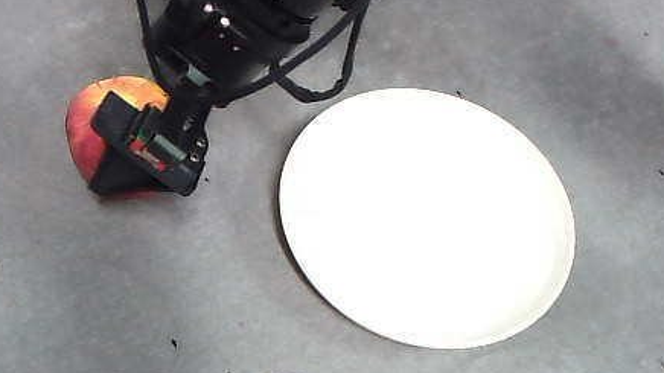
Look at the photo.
Q1. What does the cream-yellow plate at (427, 216) measure across? A rough figure will do. Say it as you would aloud.
A1. Twenty centimetres

Q2. quick check: the cream-yellow plate at (427, 216) or the apple at (83, 134) closer to cam?
A2. The apple

